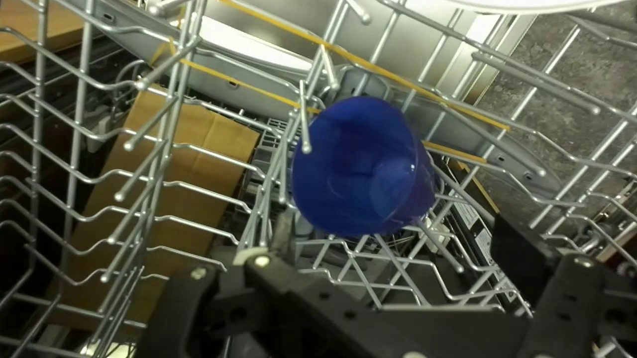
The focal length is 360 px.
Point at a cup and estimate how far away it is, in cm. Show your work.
Pixel: (363, 168)
Opposite edges: (327, 106), (388, 234)
Span in pixels = sqrt((388 - 327)^2 + (234 - 106)^2) = 142 px
True span ≈ 8.0 cm
Distance = focal length * true span / span in pixels = 360 * 8.0 / 142 = 20.3 cm
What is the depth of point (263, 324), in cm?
11.6
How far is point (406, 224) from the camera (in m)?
0.217
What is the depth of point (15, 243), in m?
0.303
